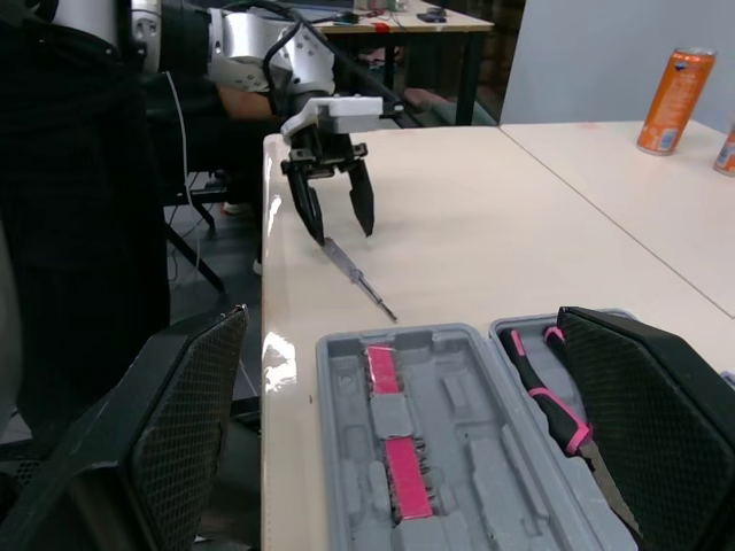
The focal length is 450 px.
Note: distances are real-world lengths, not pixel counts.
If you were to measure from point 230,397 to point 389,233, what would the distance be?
15.77 inches

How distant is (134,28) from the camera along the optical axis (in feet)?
1.160

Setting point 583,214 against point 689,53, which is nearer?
point 583,214

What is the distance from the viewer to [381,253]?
45.4 centimetres

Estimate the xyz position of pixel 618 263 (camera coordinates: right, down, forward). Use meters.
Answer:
(0.243, -0.011, 0.438)

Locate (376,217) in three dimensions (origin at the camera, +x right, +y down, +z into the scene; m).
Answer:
(0.008, -0.065, 0.508)

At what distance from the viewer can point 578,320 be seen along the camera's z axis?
0.096 metres

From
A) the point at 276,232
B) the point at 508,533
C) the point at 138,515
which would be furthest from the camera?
the point at 276,232

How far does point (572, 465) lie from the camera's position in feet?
0.819

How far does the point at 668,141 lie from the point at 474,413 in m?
0.608

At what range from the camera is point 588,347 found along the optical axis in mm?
91

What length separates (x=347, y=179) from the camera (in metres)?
0.582

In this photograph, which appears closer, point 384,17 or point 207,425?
point 207,425

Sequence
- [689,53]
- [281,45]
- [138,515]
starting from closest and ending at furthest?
[138,515] < [281,45] < [689,53]

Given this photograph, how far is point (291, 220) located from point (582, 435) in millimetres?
360

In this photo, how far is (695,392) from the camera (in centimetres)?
6.4

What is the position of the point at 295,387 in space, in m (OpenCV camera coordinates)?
(-0.052, 0.079, 0.321)

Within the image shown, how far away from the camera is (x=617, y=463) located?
80mm

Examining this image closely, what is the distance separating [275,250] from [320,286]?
8.0cm

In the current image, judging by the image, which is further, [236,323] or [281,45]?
[281,45]

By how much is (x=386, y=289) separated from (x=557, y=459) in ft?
0.663

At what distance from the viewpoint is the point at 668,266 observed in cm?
43.6

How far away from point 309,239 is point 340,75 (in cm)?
16.9
